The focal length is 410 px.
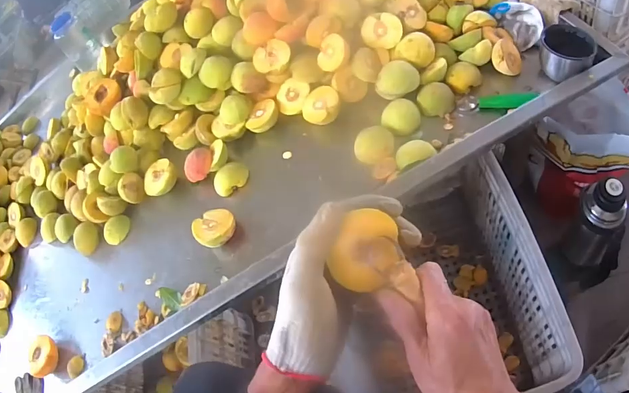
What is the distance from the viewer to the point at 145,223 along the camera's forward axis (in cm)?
68.2

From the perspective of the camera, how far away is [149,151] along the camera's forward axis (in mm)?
734

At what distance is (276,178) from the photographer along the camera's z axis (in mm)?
635

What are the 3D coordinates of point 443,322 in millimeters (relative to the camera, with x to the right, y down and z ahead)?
(91, 90, 276)

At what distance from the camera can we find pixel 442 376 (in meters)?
0.267

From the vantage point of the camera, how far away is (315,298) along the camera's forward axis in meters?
0.287

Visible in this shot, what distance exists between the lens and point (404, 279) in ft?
0.964

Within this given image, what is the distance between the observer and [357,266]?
30.7cm

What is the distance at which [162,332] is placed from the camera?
1.626 feet

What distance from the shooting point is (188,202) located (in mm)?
680
